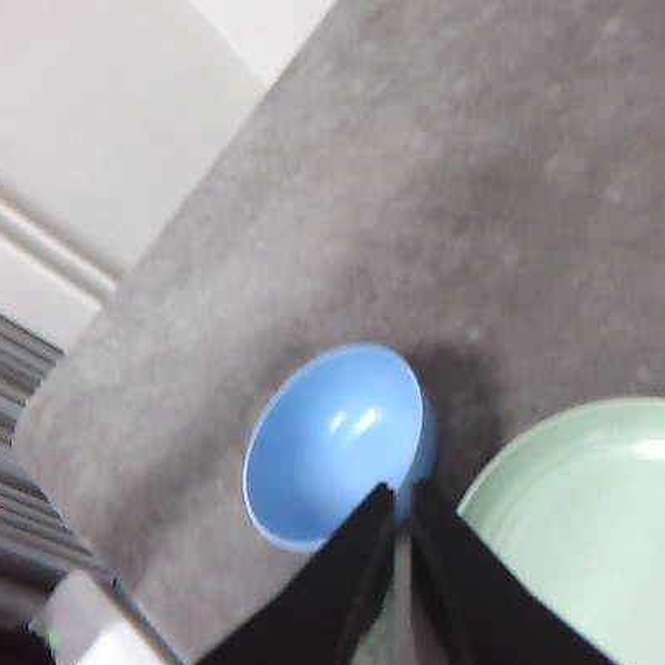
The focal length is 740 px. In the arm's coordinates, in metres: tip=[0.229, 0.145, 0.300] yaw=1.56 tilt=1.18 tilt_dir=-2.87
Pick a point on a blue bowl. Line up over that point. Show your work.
Blue bowl: pixel (347, 424)
Spot straight below the gripper: below the image
Gap right in the image ≈ -0.209 m
Gap up in the image ≈ 0.234 m
Image right, in the arm's axes = (cos(yaw), sin(yaw)) = (cos(1.56), sin(1.56)) = (0.011, 1.000)
Image up, in the arm's axes = (-sin(yaw), cos(yaw)) = (-1.000, 0.011)
Move = gap right · image right + gap up · image up = -0.209 · (0.011, 1.000) + 0.234 · (-1.000, 0.011) = (-0.236, -0.206) m
Target = tip + move = (0.229, 0.145) + (-0.236, -0.206) = (-0.007, -0.061) m
Length of the move = √((-0.236)² + (-0.206)²) = 0.313 m
Lined up before the move (within 0.02 m)? 0.313 ≥ 0.02, so no
